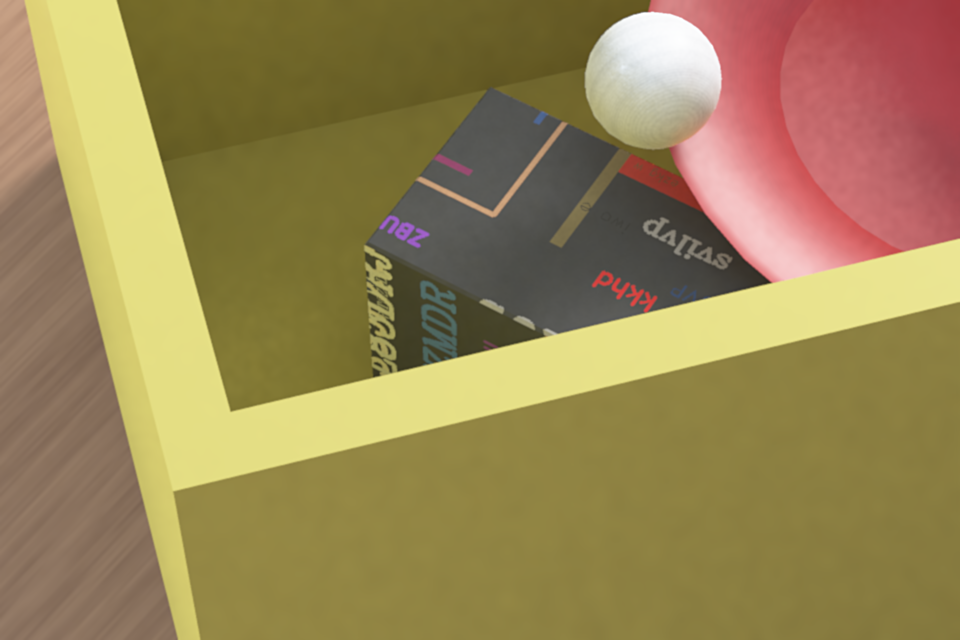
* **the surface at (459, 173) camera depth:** 70.4 cm
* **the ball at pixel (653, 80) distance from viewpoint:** 65.4 cm
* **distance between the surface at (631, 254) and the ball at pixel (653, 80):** 5.4 cm
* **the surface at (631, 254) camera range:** 68.9 cm
